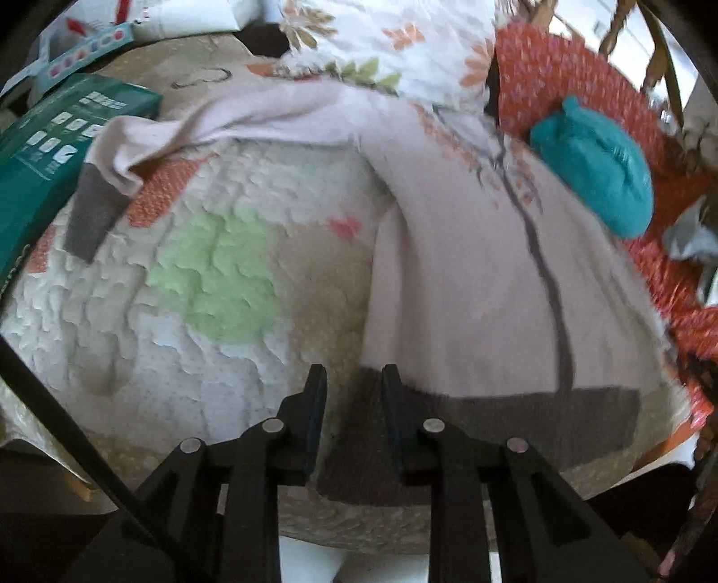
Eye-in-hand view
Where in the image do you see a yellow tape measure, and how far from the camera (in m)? no yellow tape measure in view
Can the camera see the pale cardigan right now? yes
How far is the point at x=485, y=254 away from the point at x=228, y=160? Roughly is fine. 0.24 metres
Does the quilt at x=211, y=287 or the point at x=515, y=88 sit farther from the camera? the point at x=515, y=88
